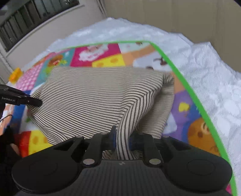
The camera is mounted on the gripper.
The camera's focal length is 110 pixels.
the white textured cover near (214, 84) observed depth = 7.3 inches
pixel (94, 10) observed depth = 49.4 inches
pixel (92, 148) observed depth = 2.6 inches
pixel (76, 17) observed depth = 47.6 inches
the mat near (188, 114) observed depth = 5.9 inches
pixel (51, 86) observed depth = 8.1 inches
